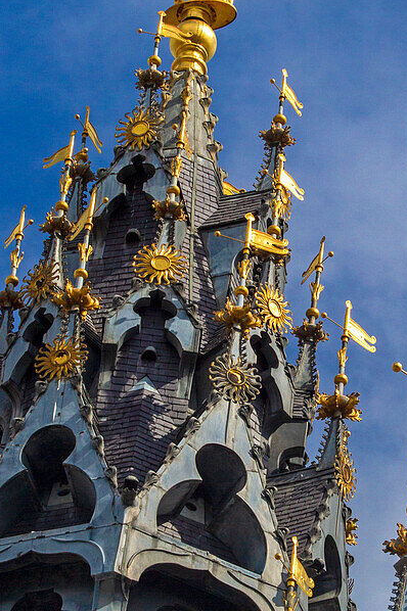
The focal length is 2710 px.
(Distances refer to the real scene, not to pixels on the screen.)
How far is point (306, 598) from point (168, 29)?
17232 mm

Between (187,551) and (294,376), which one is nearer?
(187,551)

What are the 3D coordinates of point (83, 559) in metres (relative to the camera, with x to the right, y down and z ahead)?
(-1.92, 4.06, 43.29)

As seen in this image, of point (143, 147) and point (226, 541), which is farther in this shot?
point (143, 147)

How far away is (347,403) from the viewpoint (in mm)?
51086

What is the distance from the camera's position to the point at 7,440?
152 feet

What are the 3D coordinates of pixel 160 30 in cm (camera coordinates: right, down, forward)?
(-93, -592, 5801)

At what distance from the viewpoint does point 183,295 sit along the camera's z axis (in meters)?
49.7

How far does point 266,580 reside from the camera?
44150mm

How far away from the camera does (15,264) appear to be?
54483 millimetres

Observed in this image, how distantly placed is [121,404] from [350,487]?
4.65 metres

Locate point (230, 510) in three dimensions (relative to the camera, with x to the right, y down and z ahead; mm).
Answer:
(454, 3435, 45465)

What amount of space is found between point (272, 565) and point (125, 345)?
6211mm

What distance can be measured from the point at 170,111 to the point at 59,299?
8169mm

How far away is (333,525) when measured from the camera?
1874 inches

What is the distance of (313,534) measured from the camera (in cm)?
4643

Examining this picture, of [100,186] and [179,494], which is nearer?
[179,494]

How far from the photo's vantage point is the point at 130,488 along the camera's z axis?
1726 inches

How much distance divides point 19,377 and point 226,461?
5.87 meters

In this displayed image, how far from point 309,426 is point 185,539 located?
7679 millimetres

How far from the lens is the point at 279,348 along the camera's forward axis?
2027 inches
